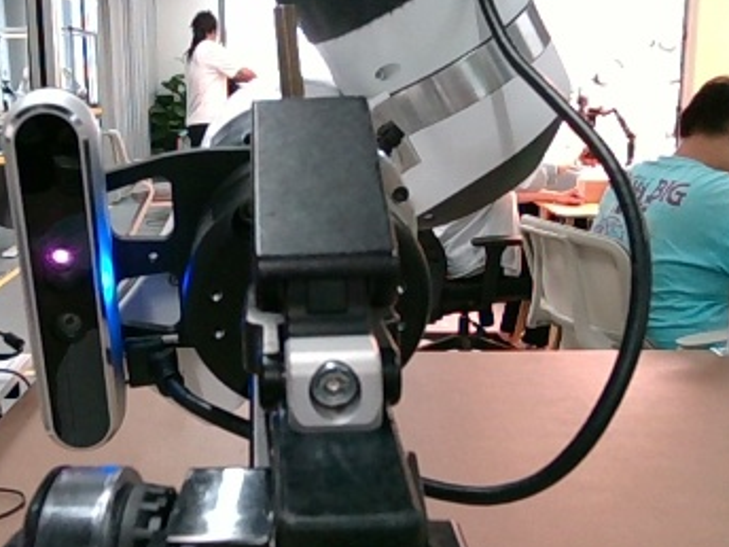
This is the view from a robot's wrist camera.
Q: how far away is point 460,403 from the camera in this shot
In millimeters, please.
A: 1260mm.
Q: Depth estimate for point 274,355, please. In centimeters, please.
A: 15.1cm.
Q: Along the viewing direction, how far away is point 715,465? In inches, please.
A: 42.1in.
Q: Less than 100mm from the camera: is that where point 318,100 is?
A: No.
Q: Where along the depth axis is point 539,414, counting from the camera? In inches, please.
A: 48.0in.
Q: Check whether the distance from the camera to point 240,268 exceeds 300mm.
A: No.
